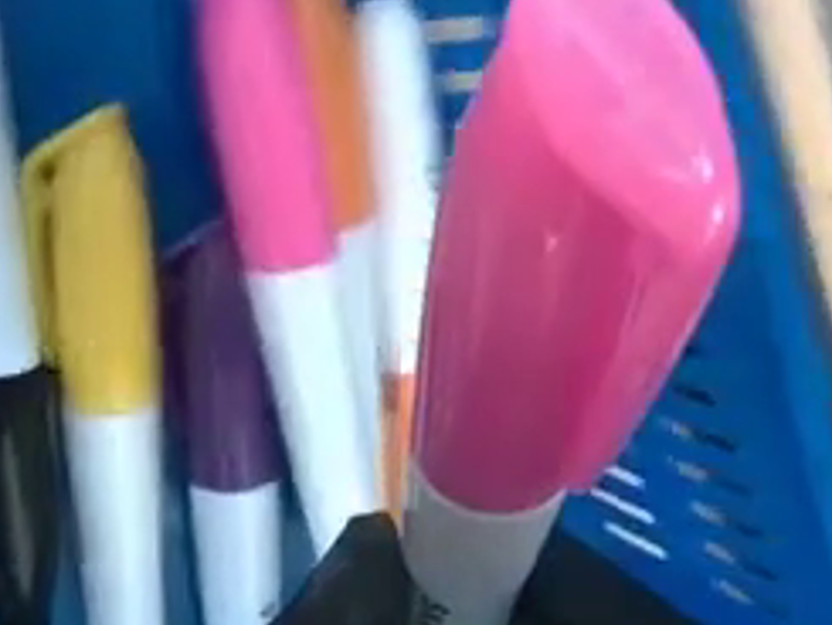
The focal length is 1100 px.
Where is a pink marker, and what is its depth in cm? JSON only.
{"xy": [568, 229], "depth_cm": 5.9}
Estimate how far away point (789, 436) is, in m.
0.129
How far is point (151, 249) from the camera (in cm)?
14.1
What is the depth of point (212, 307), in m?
0.143
